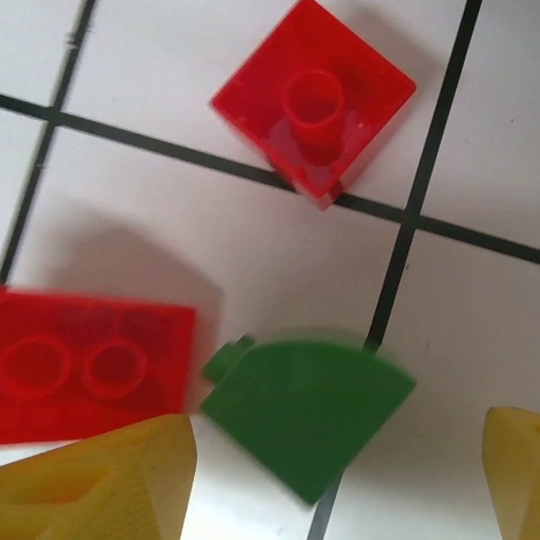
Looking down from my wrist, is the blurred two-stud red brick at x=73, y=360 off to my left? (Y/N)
Y
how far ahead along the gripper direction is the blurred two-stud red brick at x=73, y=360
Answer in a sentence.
The approach depth from the fingertips to the blurred two-stud red brick at x=73, y=360 is about 1.1 cm.
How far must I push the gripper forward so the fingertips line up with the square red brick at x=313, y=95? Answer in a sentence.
Measured along the approach axis, the fingertips are short of the square red brick at x=313, y=95 by 3.7 cm.
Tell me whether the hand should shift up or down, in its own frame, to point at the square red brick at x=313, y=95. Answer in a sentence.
In gripper coordinates, pointing straight at the square red brick at x=313, y=95 requires the gripper to move up.
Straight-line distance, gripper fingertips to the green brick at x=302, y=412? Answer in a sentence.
From the end effector fingertips to the green brick at x=302, y=412 it is 1.2 cm.
